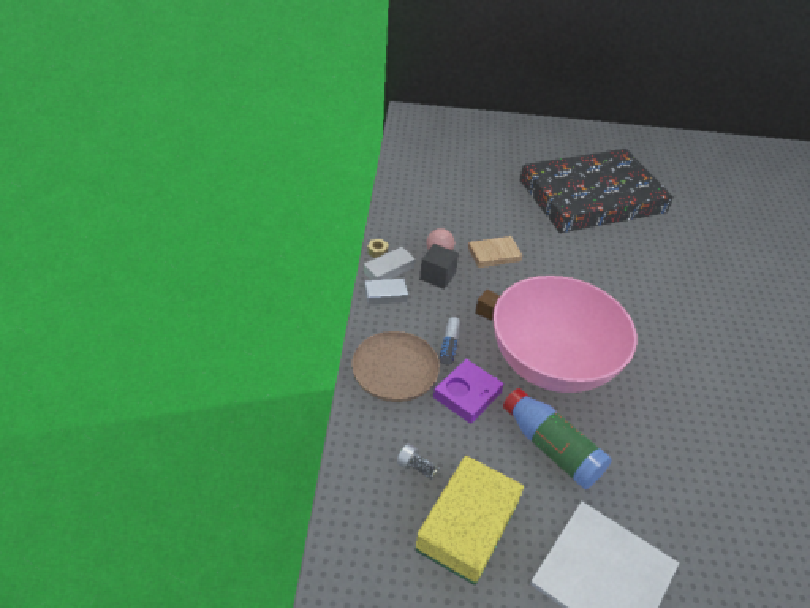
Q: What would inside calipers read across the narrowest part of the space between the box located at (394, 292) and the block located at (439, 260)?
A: approx. 26 mm
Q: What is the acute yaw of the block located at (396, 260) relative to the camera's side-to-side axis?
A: approx. 37°
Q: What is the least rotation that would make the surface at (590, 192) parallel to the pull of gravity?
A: approx. 90°
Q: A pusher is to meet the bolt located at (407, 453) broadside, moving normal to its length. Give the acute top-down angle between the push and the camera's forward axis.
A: approx. 34°
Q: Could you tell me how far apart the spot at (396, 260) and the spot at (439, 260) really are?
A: approx. 64 mm
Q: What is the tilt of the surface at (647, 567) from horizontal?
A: approx. 0°
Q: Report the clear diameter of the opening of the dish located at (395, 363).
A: approx. 102 mm
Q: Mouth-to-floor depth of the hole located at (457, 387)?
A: approx. 8 mm
